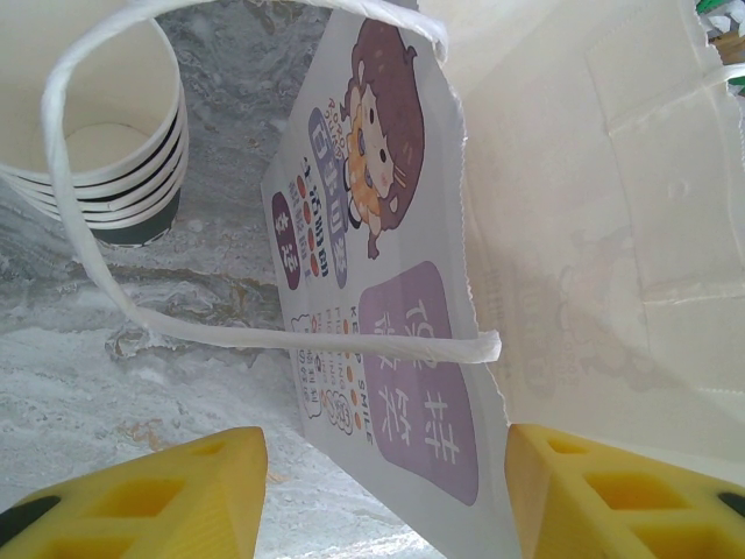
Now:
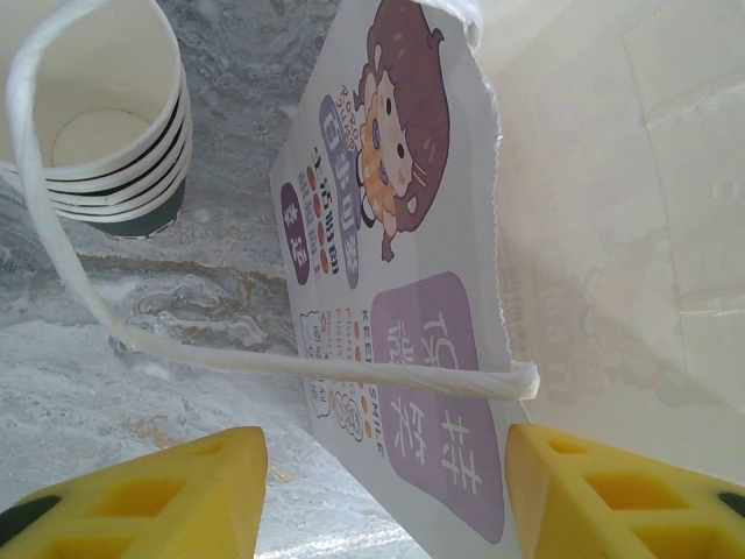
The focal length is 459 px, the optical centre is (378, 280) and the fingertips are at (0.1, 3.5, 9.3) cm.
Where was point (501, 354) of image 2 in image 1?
[470, 326]
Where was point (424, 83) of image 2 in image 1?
[401, 94]
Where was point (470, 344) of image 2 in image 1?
[446, 323]
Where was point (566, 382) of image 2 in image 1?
[545, 375]
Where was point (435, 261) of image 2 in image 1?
[415, 253]
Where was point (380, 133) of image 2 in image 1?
[364, 140]
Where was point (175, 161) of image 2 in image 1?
[172, 170]
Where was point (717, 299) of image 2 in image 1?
[675, 289]
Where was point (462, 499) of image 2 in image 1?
[443, 470]
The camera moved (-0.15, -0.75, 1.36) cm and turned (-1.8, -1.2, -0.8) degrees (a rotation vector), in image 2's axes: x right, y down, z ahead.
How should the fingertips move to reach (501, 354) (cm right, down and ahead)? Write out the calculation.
In image 1: (470, 326)
Lens distortion: small
Corrected for the turn = (470, 326) rotated by (1.8, 1.2, 0.8) degrees = (479, 313)
Parallax in y = 313 - 354 = -41 px
Pixels from centre = 313 - 280 = 33 px
Depth = (focal length · move down - pixels from centre · move ahead) / parallax = (459 · (-0.75) - 33 · 1.36) / (-41) = (-344.25 - 44.88) / (-41) = -389.13 / (-41) = 9.5 cm
Right of the camera = (x - centre x) · depth / focal length = (501 - 378) · 9.5 / 459 = 2.5 cm
Down from the camera = (y - centre y) · depth / focal length = (354 - 280) · 9.5 / 459 = 1.5 cm
From the fingertips = (right, down, depth) - fingertips = (2.5, 1.5, 9.5) - (0.1, 3.5, 9.3) = (2.4, -2.0, 0.2) cm
Would the fingertips close on that exact spot? maybe
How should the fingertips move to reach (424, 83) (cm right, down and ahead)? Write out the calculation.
In image 1: (401, 94)
Lens distortion: small
Corrected for the turn = (401, 94) rotated by (1.8, 1.2, 0.8) degrees = (414, 77)
Parallax in x = 414 - 424 = -10 px
Pixels from centre = 414 - 378 = 36 px
Depth = (focal length · move right - pixels from centre · move ahead) / parallax = (459 · (-0.15) - 36 · 1.36) / (-10) = (-68.85 - 48.96) / (-10) = -117.81 / (-10) = 11.8 cm
Right of the camera = (x - centre x) · depth / focal length = (424 - 378) · 11.8 / 459 = 1.2 cm
Down from the camera = (y - centre y) · depth / focal length = (83 - 280) · 11.8 / 459 = -5.1 cm
From the fingertips = (right, down, depth) - fingertips = (1.2, -5.1, 11.8) - (0.1, 3.5, 9.3) = (1.1, -8.6, 2.5) cm
Would the fingertips close on that exact spot? no
